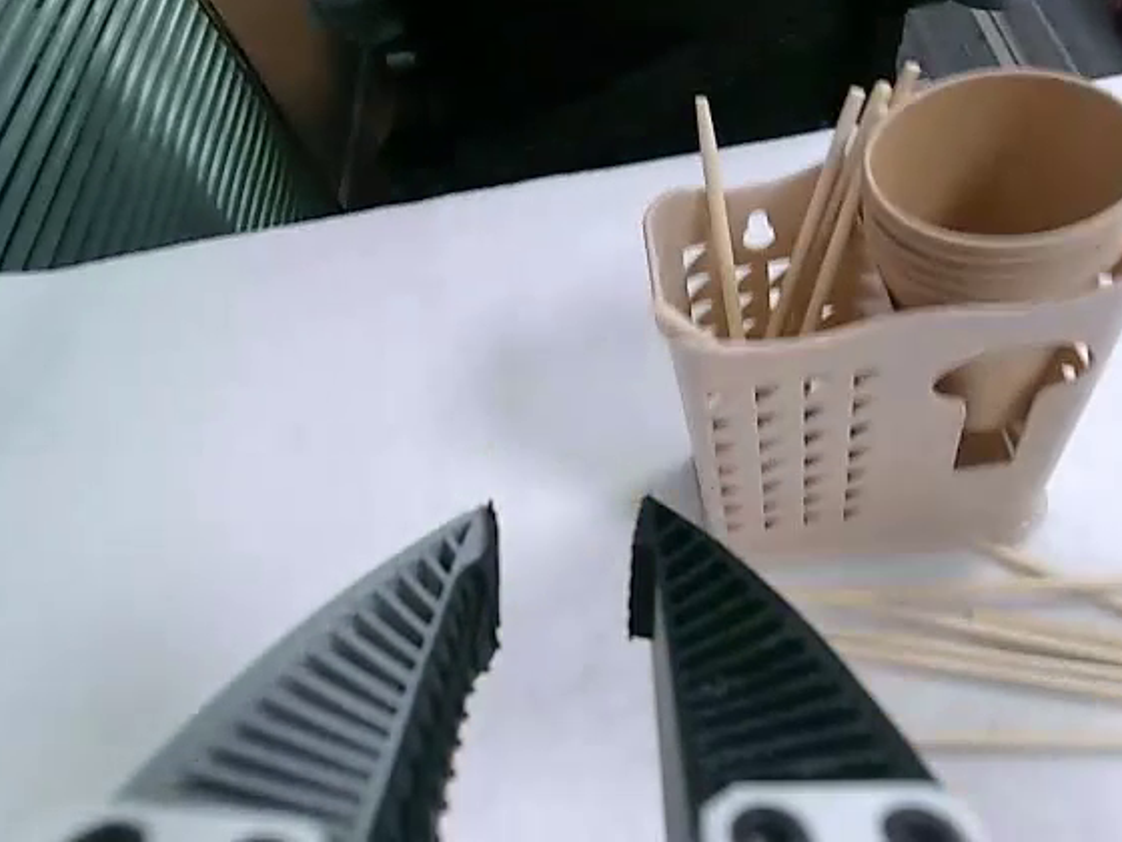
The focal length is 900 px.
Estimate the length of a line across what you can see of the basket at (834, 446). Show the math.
True size ≈ 13.3 cm
Edge pixels: (676, 369), (1113, 346)
Size in pixels = sqrt((1113 - 676)^2 + (369 - 346)^2) = 438 px
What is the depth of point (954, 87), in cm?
28.2
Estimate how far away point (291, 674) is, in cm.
9.4
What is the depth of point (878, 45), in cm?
75.1
